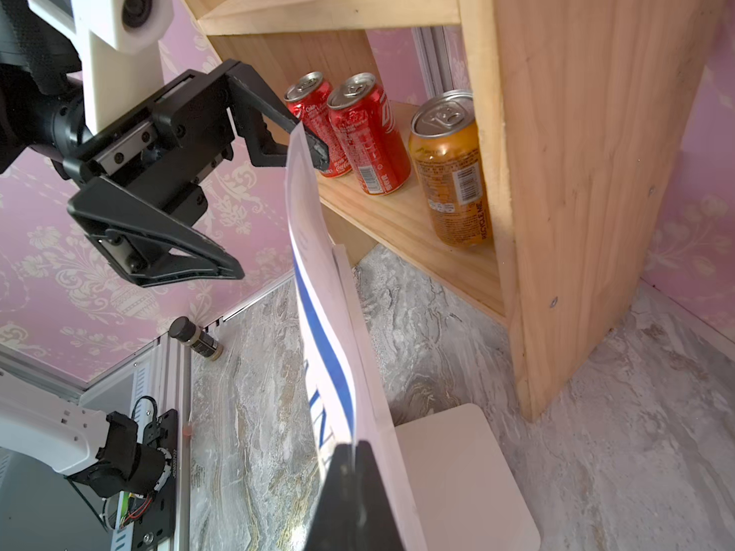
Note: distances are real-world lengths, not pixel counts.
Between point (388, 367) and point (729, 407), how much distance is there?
37.2 centimetres

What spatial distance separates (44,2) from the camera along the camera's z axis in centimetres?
14.0

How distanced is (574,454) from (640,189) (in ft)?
0.889

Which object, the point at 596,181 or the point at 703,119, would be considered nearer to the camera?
the point at 596,181

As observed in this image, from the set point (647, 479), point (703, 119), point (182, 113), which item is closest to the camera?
point (182, 113)

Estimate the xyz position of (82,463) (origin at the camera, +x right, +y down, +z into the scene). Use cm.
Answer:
(-38.4, 23.6, 43.2)

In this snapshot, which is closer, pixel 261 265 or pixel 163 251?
pixel 163 251

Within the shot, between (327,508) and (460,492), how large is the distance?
1.314 feet

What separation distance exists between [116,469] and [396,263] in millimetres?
535

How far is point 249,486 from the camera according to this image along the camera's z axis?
1.624 ft

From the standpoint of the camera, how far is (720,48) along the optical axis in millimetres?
274

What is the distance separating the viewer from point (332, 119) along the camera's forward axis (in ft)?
1.155

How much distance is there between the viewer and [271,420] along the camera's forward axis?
0.545 metres

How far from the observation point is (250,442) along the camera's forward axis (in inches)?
21.09

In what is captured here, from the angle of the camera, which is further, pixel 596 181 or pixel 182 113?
pixel 596 181

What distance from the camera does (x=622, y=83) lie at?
0.186m

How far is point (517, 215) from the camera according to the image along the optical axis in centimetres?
18.0

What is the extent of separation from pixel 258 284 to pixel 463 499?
59.9 cm

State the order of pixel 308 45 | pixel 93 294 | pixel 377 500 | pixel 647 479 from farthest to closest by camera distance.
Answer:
1. pixel 93 294
2. pixel 308 45
3. pixel 647 479
4. pixel 377 500

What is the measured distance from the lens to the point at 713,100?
29.7 centimetres

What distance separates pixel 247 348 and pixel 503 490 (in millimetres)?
482

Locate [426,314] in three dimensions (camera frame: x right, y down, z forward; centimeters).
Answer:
(9.4, 5.8, 55.5)

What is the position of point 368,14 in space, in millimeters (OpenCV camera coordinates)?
(0, -115, 157)
